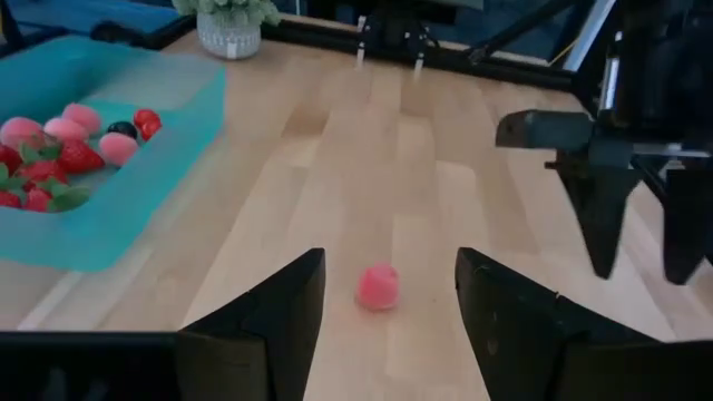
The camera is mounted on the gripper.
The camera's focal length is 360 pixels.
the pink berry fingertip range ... 0.157 m
